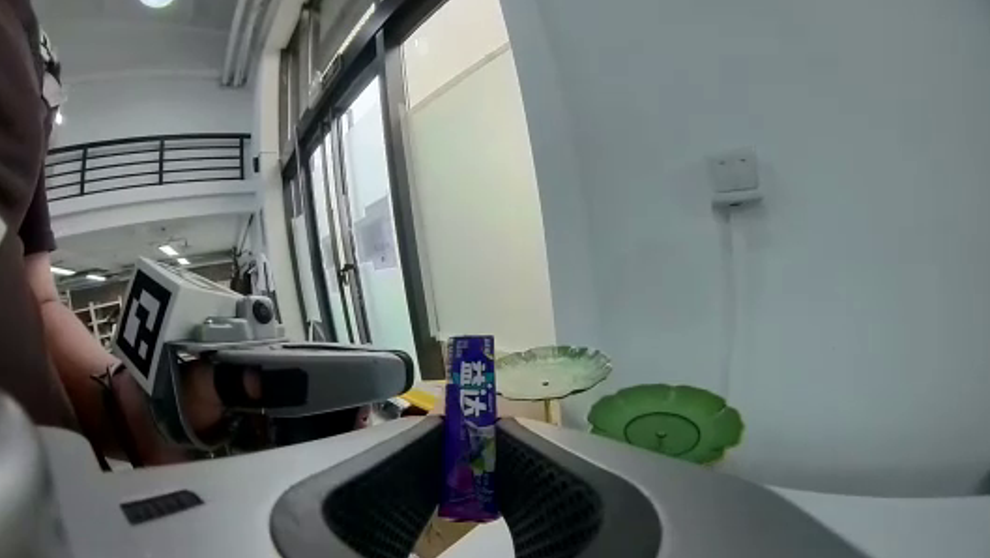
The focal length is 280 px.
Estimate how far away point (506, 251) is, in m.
1.129
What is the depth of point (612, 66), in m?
0.434
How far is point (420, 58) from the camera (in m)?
1.284
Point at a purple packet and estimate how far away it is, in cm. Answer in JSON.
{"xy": [468, 452], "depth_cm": 9.7}
